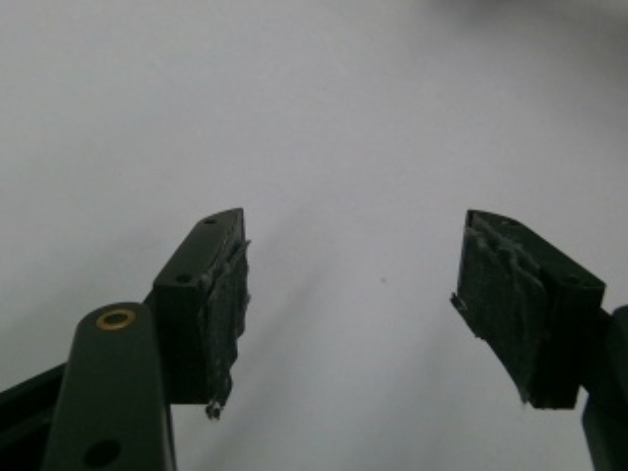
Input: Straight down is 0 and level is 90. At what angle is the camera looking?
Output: 30°
